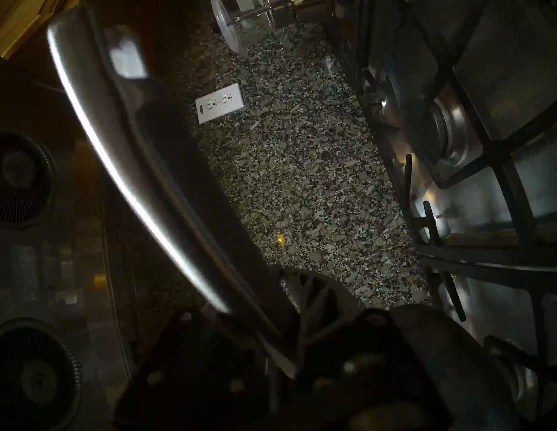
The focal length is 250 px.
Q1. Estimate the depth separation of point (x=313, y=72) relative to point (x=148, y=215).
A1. It's 43.9cm deeper.

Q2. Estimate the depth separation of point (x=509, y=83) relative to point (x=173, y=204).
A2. It's 4.6cm deeper.

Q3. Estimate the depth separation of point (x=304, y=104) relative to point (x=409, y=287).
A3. It's 8.6cm deeper.

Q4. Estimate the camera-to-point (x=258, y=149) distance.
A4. Roughly 50.5cm from the viewpoint.

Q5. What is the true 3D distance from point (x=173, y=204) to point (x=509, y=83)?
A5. Around 18.2cm, point to point.

